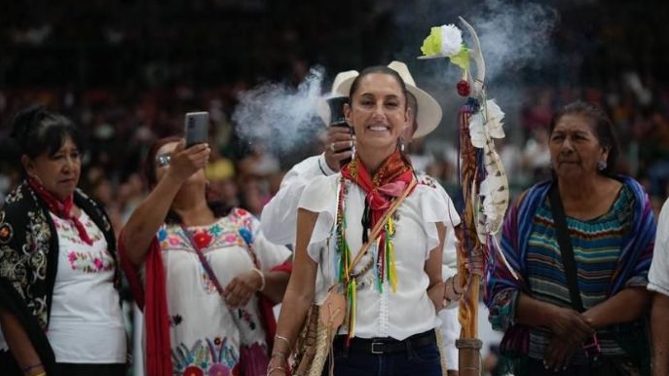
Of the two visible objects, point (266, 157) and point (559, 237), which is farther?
point (266, 157)

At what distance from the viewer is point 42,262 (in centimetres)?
875

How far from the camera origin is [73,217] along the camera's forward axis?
9187 mm

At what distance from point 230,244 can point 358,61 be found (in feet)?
61.5

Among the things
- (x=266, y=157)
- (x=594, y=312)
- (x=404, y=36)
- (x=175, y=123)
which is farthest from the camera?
(x=175, y=123)

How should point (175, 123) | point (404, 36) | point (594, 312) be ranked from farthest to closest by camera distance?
point (175, 123)
point (404, 36)
point (594, 312)

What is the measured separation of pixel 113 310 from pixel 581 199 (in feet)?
6.13

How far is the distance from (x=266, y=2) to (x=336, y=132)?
84.8 ft

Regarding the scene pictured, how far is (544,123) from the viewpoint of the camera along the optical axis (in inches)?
920

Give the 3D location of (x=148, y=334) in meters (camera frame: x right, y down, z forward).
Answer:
(-0.71, 0.56, 8.96)

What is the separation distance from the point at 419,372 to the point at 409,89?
2.01 meters

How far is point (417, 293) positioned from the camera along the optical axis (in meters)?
7.48

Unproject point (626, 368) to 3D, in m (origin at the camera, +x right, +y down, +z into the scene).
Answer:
(1.09, 0.68, 8.72)

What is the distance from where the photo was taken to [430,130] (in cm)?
935

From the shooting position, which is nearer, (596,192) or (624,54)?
(596,192)

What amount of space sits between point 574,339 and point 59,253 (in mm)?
1971

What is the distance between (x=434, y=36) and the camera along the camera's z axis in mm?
7509

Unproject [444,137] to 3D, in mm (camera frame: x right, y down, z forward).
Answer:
(1193, -544, 25296)

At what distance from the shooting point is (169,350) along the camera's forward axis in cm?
897

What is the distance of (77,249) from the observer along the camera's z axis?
8992 millimetres

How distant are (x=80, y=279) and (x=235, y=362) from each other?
2.35ft

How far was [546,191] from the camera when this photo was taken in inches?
363

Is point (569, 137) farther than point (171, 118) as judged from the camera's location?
No
